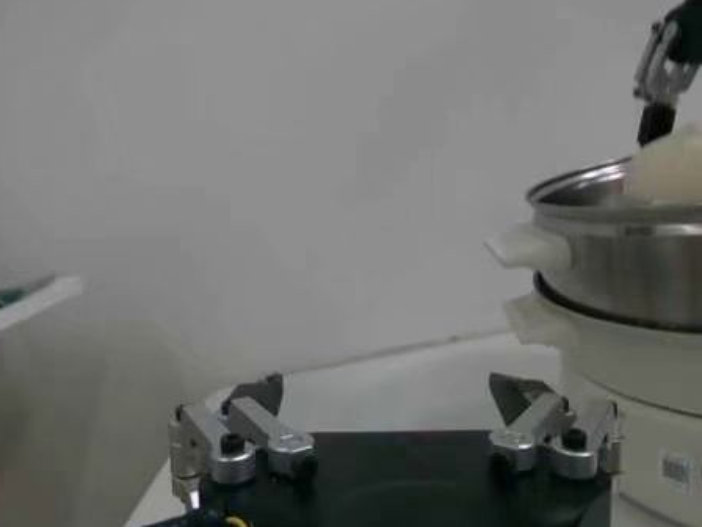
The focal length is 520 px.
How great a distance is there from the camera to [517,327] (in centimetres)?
38.8

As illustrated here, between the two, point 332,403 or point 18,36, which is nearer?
point 332,403

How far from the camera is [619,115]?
0.636 m

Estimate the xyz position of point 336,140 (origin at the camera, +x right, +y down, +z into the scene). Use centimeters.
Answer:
(-1.9, -15.9, 66.7)

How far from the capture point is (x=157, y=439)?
0.776 m

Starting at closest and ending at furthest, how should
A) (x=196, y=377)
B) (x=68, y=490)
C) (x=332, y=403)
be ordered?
(x=332, y=403), (x=196, y=377), (x=68, y=490)

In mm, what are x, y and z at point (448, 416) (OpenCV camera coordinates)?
(102, 158, 532)

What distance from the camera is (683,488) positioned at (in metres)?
0.311

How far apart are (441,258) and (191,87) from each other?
0.395 metres

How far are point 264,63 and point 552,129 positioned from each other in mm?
376

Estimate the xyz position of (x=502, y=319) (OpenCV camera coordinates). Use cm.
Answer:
(20.8, 7.6, 70.4)

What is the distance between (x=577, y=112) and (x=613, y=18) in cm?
11.5

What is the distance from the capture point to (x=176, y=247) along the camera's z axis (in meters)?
0.711

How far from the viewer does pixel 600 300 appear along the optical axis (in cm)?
32.5

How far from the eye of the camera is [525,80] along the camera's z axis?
63.5 centimetres

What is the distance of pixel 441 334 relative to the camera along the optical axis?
0.715 meters

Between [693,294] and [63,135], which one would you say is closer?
[693,294]

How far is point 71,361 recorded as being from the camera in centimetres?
75.9

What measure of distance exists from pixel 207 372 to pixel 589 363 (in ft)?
1.808

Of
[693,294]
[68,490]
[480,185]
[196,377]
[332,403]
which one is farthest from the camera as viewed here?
[68,490]

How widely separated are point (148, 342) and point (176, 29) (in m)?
0.426

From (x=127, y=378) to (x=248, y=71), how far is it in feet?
1.539

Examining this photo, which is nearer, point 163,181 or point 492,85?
point 492,85
